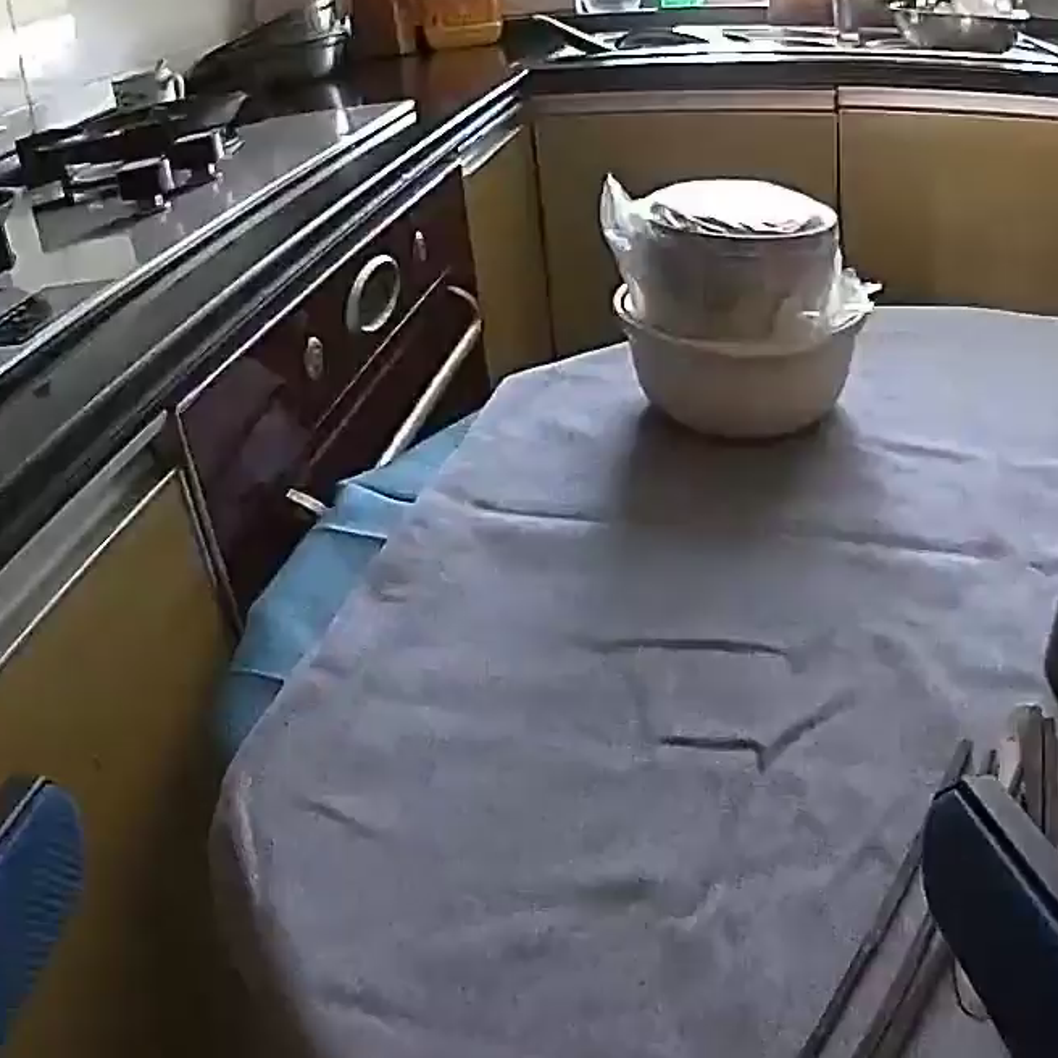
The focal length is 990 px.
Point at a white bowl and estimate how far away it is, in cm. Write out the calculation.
Pixel: (716, 387)
Edge pixels: (632, 356), (847, 381)
Size in pixels = √((847 - 632)² + (381 - 356)²) = 216 px
Real size ≈ 15.3 cm
Distance from the camera = focal length · real size / size in pixels = 990 · 15.3 / 216 = 70.1 cm
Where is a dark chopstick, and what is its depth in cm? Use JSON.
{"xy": [841, 999], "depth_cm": 32.1}
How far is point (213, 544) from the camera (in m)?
0.565
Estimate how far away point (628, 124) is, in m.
1.292
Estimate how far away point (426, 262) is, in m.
0.905
